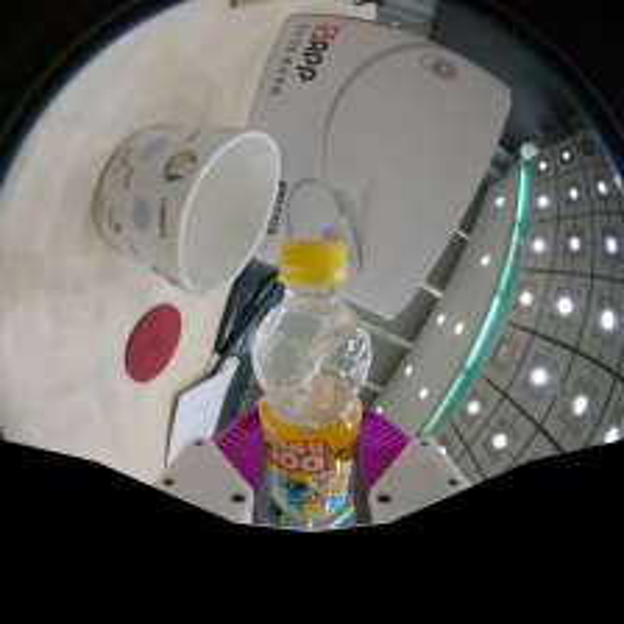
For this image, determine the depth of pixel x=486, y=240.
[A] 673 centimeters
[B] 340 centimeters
[B] 340 centimeters
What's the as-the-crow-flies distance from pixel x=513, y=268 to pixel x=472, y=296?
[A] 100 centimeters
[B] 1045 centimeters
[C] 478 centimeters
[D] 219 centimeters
[A] 100 centimeters
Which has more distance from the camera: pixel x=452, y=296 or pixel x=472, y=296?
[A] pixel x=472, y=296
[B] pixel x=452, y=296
[B] pixel x=452, y=296
